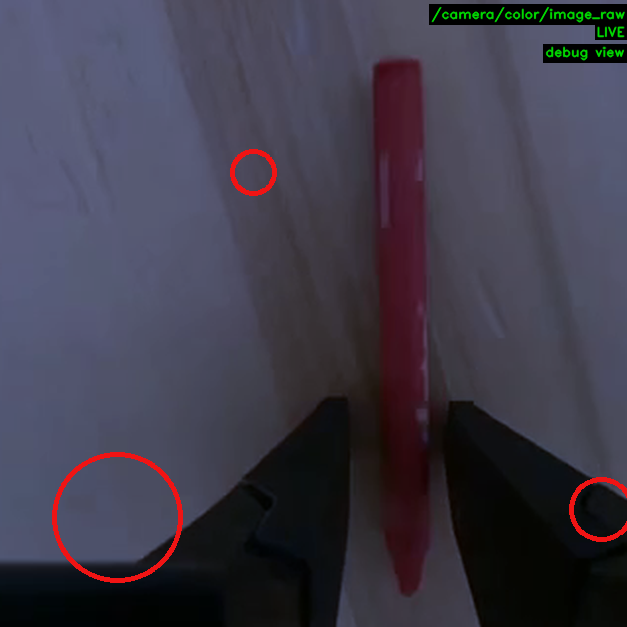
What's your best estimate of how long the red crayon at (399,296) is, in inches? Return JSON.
{"answer_in": 3.3}
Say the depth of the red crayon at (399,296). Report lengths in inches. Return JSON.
{"answer_in": 3.8}
